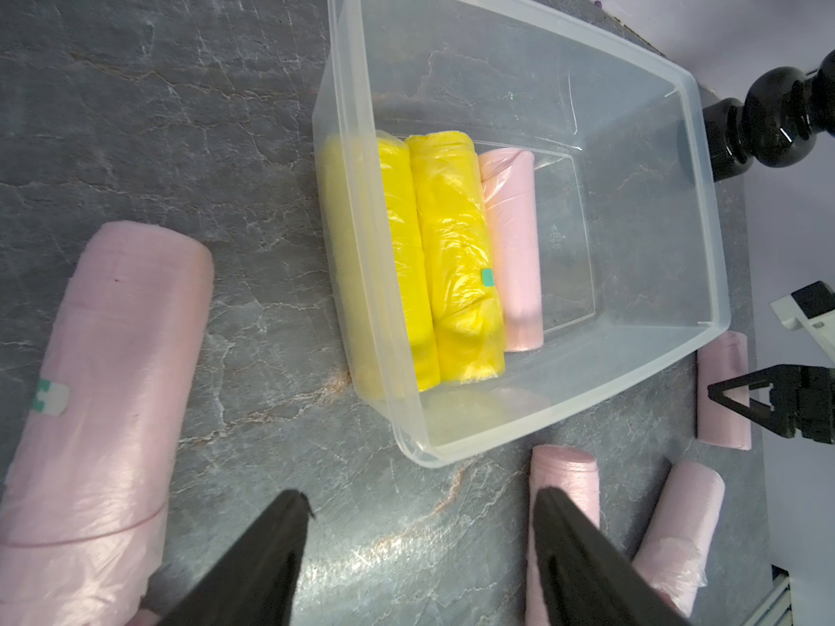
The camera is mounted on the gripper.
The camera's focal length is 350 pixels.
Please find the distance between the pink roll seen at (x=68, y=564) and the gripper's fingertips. 4.7 in away.
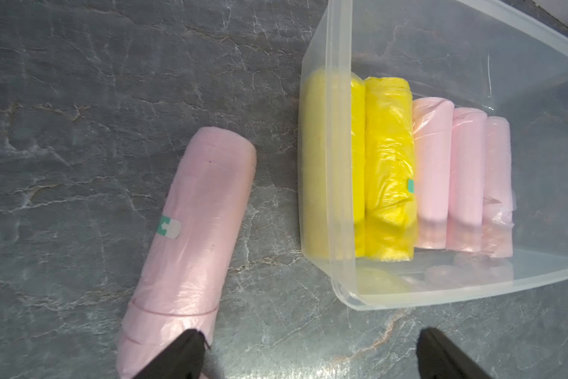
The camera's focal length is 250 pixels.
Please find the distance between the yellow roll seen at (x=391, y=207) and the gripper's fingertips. 5.0 in away.
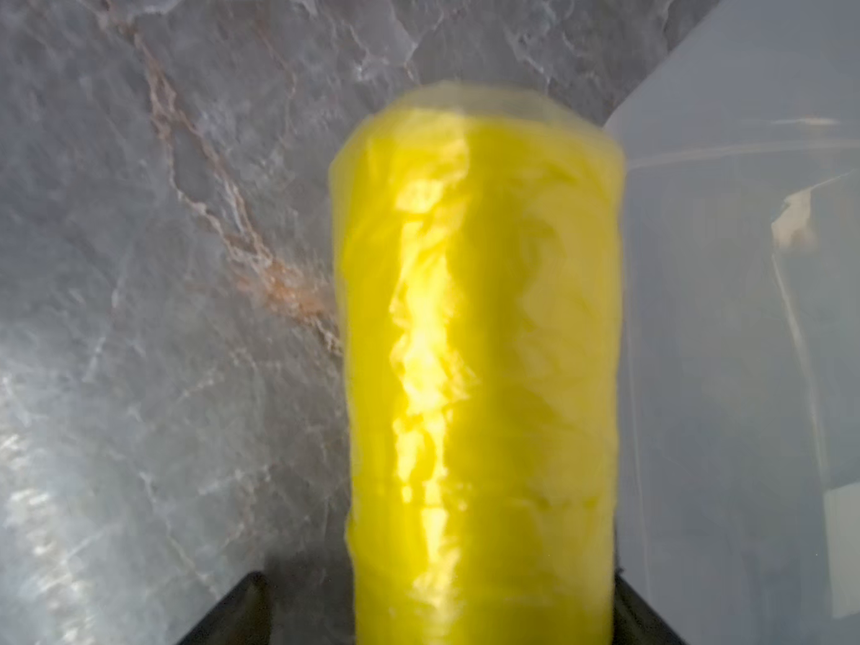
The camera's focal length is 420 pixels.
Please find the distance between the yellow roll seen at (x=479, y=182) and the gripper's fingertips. 3.3 in away.
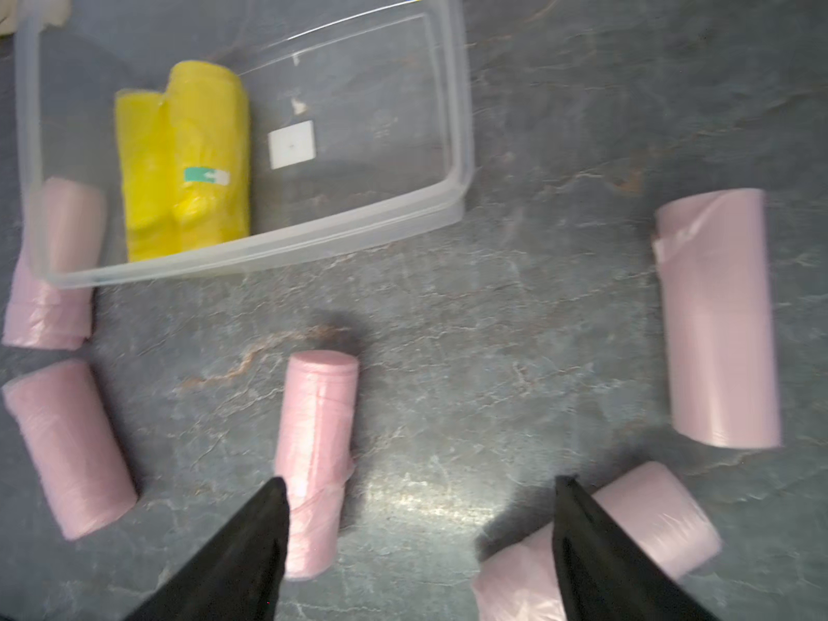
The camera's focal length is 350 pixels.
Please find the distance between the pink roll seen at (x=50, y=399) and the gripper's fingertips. 14.5 in away.
